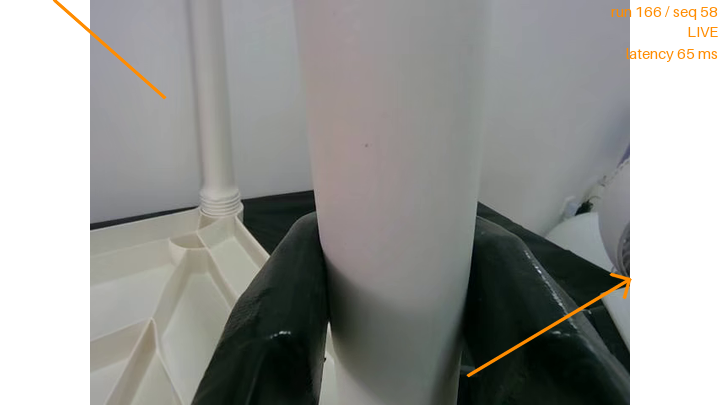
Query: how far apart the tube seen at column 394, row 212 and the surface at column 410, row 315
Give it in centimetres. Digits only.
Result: 2.2
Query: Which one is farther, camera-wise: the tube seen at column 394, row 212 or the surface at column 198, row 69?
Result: surface at column 198, row 69
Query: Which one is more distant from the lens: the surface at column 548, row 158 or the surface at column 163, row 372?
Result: surface at column 548, row 158
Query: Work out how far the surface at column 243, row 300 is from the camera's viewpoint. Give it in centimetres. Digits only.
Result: 6.2
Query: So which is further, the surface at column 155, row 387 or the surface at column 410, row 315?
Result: surface at column 155, row 387
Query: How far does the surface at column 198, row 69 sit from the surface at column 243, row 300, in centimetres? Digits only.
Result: 40.7
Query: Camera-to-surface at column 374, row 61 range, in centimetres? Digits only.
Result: 5.6
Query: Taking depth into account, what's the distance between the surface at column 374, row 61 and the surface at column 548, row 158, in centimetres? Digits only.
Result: 91.3
